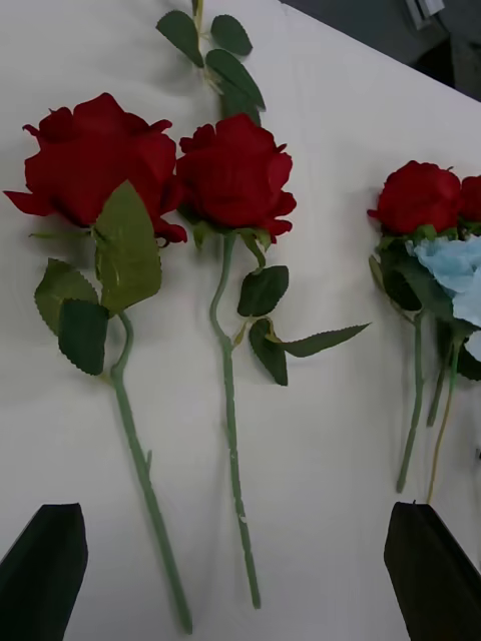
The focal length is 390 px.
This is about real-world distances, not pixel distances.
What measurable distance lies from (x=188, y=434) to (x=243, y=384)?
0.178 feet

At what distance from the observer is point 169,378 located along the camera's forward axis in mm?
256

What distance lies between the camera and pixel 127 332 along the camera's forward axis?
24.3 cm

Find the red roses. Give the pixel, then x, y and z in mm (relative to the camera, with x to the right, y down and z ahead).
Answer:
(161, 176), at (-39, -74, 200)

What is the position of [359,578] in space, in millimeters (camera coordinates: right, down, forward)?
(104, 222, 335)

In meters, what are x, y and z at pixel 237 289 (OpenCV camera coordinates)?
(0.000, -0.023, 0.293)

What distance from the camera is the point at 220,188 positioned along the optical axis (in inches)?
9.34

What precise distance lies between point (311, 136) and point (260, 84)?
2.53 inches

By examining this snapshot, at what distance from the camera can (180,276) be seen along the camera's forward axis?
0.27 meters

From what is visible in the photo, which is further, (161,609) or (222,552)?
(222,552)

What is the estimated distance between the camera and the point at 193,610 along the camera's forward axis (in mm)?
249

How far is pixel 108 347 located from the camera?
236 mm

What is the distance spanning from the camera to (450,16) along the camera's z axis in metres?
2.20

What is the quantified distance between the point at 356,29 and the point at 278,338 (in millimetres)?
1950

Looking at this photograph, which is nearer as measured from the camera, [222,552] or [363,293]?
[222,552]

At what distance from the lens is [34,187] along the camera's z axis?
0.19 meters

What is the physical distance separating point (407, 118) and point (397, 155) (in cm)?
6.0

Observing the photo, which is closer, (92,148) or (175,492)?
(92,148)
